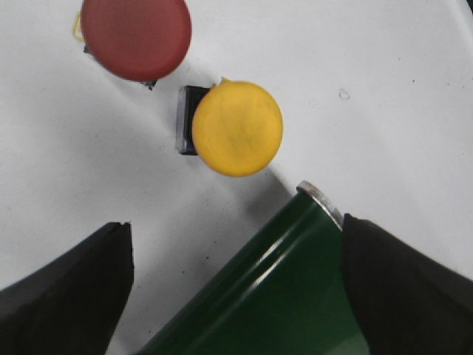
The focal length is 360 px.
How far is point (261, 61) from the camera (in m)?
0.22
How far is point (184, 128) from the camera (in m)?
0.19
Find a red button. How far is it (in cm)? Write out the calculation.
Location: (138, 38)
Opposite edges: (85, 40), (189, 40)
Span in the image = 189 − 85 = 104 px
Actual span ≈ 3.6 cm
Depth = focal length × actual span / span in the image = 360 × 3.6 / 104 = 12.5 cm
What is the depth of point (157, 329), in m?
0.23
